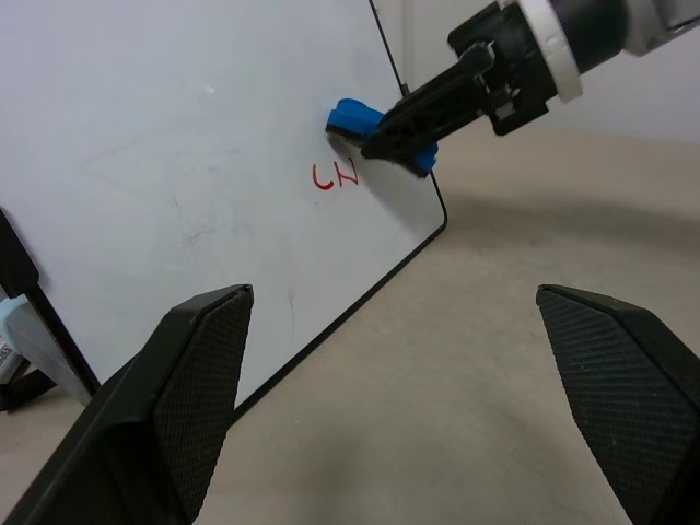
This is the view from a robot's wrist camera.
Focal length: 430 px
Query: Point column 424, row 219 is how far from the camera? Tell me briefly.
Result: It's about 12.8 in away.
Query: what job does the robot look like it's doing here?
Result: Wiping marks off a whiteboard.
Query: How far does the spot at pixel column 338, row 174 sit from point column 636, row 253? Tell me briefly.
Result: My estimate is 8.6 in.
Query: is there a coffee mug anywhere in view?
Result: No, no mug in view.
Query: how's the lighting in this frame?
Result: Soft, fairly even light with some faint shadows.
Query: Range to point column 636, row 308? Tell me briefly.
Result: Somewhere near 3.1 in.
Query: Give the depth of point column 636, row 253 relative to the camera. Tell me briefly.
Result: It's 11.9 in away.
